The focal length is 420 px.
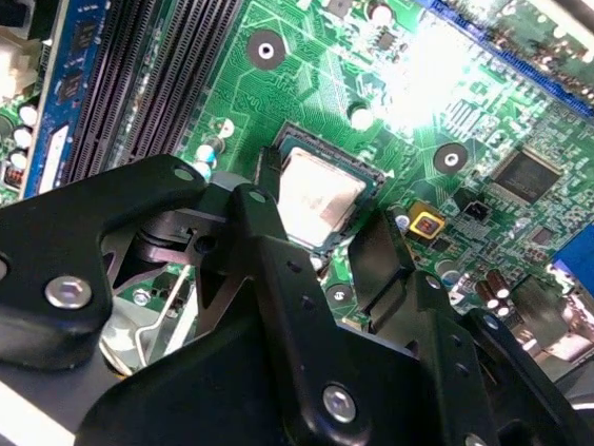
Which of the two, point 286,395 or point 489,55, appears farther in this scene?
point 489,55

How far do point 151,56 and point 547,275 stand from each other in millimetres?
179

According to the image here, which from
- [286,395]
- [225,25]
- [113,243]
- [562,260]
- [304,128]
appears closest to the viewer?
[286,395]

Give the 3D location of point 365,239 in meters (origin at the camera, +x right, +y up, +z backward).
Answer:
(0.026, -0.006, -0.157)

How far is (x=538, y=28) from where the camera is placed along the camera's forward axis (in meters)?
0.073

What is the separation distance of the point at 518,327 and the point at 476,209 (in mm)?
74

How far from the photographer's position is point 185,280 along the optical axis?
6.60 inches

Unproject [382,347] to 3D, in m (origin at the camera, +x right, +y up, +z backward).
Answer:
(0.019, -0.027, -0.091)

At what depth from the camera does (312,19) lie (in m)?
0.127

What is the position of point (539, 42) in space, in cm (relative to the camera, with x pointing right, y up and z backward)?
(4.8, 3.5, -8.2)

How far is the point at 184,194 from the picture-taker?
0.100 m

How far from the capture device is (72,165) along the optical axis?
0.477ft

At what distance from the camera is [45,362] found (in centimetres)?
6.1

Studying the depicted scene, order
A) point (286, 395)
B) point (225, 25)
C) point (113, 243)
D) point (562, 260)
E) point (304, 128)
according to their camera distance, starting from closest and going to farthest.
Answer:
point (286, 395) < point (113, 243) < point (225, 25) < point (304, 128) < point (562, 260)

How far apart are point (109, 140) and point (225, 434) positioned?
0.372 feet

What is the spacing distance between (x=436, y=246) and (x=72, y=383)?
14.5 cm

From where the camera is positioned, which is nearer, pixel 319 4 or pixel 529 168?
pixel 319 4

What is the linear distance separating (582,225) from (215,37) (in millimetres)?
157

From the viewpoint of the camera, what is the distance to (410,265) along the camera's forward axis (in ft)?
0.421

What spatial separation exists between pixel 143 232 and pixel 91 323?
0.144 ft

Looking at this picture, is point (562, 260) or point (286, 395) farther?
point (562, 260)

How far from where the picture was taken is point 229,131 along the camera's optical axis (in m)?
0.146

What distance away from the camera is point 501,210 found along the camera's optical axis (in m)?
0.164
